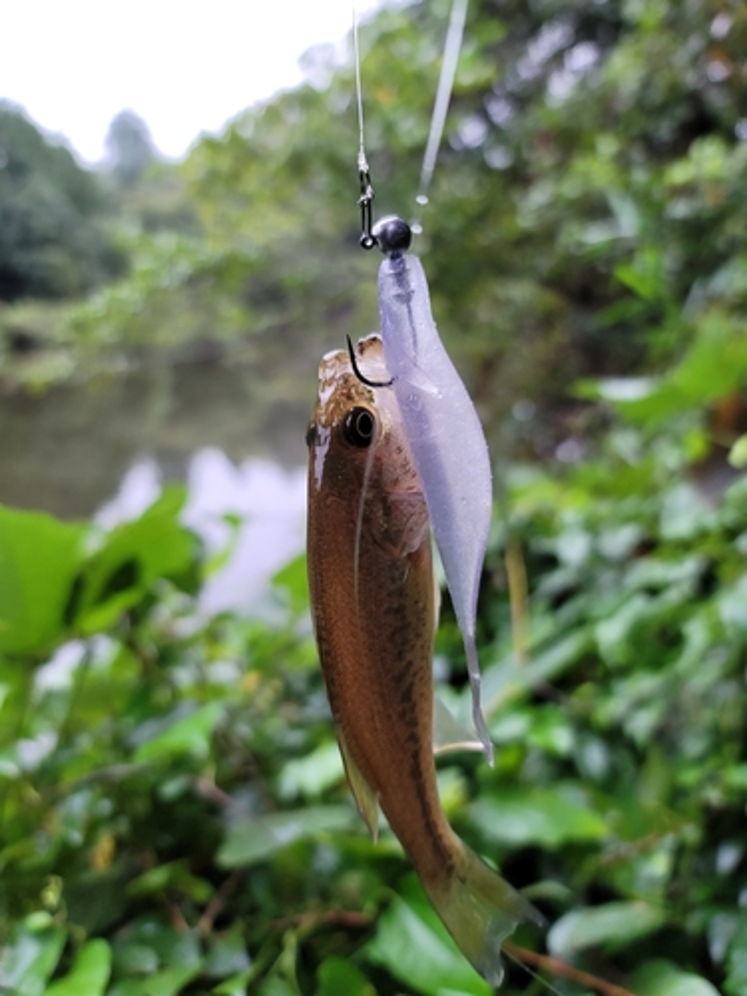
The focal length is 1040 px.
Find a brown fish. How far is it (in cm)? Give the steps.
Pixel: (391, 642)
Edge pixels: (331, 355), (493, 983)
Size in pixels = √((493 − 331)² + (983 − 355)²) = 649 px
Real size ≈ 7.6 cm
Depth = focal length × real size / size in pixels = 1040 × 7.6 / 649 = 12.2 cm
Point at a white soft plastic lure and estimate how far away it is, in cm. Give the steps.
Pixel: (437, 437)
Edge pixels: (393, 218), (489, 759)
Size in pixels = √((489 − 393)² + (759 − 218)²) = 549 px
Real size ≈ 5.9 cm
Depth = focal length × real size / size in pixels = 1040 × 5.9 / 549 = 11.2 cm
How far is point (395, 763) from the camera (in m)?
0.125
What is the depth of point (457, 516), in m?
0.111
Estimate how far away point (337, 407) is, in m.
0.118
